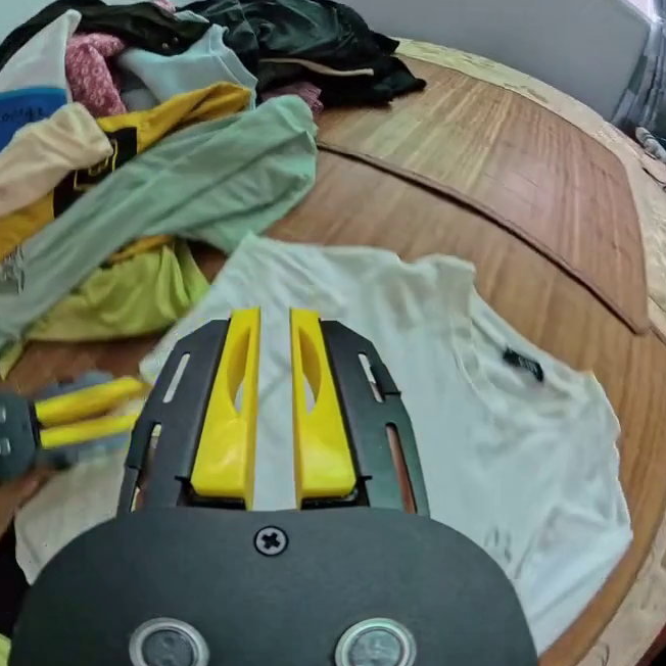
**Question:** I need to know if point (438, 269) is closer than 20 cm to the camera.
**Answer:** no

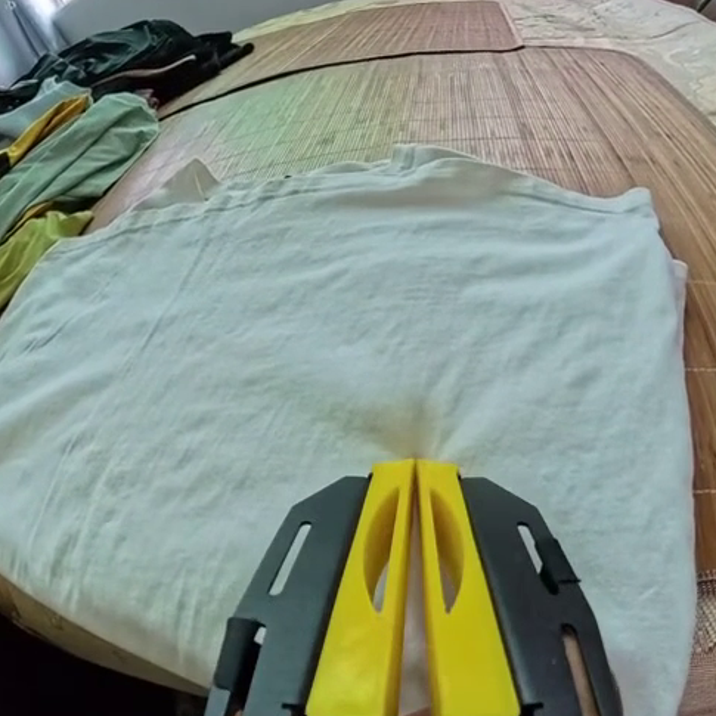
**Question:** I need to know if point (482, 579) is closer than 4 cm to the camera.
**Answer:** no

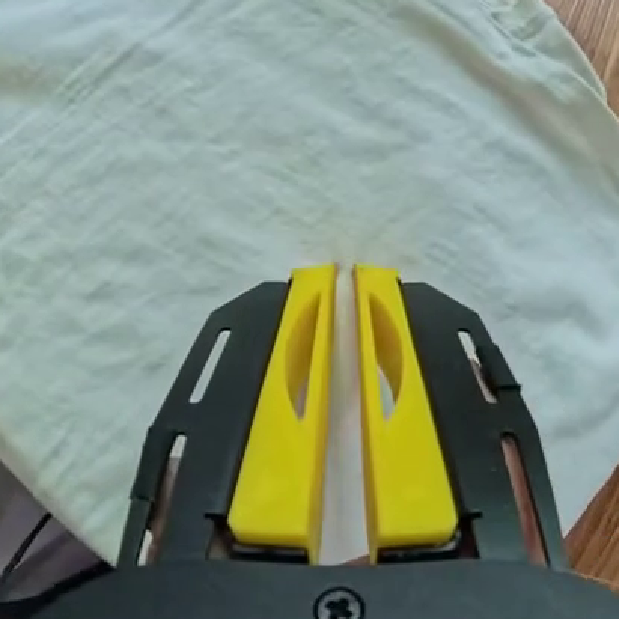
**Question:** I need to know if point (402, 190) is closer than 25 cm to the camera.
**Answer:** yes

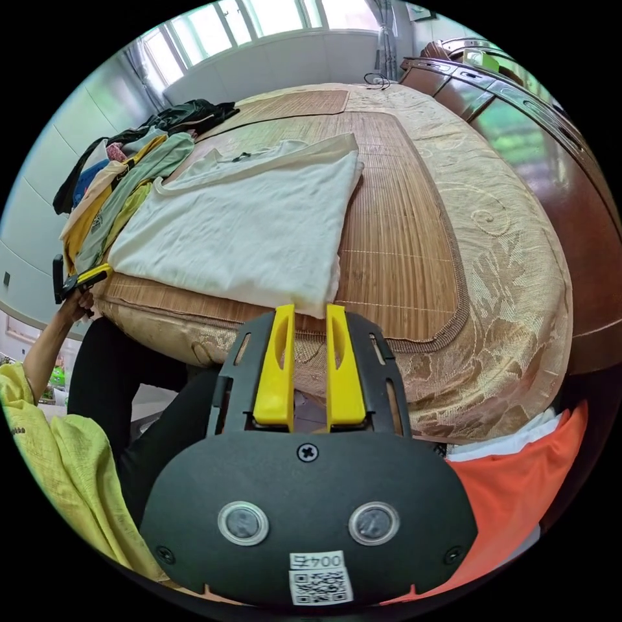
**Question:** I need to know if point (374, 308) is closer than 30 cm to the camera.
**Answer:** yes

